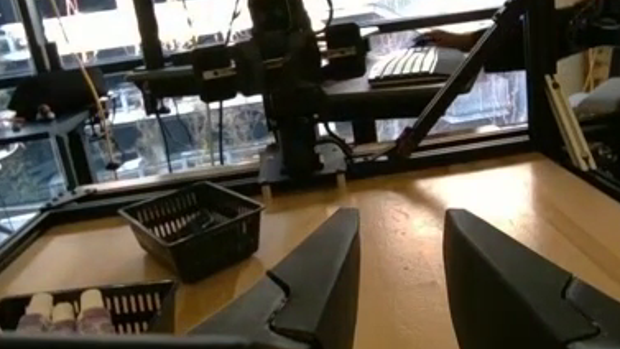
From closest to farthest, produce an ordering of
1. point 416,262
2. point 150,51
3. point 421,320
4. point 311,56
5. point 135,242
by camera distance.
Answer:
1. point 421,320
2. point 416,262
3. point 311,56
4. point 135,242
5. point 150,51

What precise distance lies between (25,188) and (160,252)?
114.36 inches

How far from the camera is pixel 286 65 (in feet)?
1.94

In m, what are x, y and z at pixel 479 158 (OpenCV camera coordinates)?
(0.250, -0.023, 0.768)

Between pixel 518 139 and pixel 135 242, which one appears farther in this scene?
pixel 518 139

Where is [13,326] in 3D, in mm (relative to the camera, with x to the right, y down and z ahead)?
(-237, 122, 455)

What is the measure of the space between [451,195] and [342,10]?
238.0 cm

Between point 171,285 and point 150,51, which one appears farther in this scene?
point 150,51

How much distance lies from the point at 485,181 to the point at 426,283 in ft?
0.85

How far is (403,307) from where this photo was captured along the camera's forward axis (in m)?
0.45

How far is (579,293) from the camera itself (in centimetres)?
6.8

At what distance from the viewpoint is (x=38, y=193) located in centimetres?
309.3

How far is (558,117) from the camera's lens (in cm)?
69.7

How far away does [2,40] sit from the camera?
9.457 ft

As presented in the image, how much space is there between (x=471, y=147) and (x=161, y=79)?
0.74 meters

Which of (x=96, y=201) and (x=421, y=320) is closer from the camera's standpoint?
(x=421, y=320)

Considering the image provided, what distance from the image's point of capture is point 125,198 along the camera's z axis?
79.6 cm

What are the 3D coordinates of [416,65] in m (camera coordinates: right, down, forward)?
(0.234, -0.238, 1.132)

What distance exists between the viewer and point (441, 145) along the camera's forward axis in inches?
31.60

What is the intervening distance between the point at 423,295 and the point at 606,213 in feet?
0.79

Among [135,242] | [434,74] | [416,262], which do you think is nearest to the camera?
[416,262]

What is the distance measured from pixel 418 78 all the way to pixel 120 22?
225.2 cm

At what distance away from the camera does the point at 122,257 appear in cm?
63.4
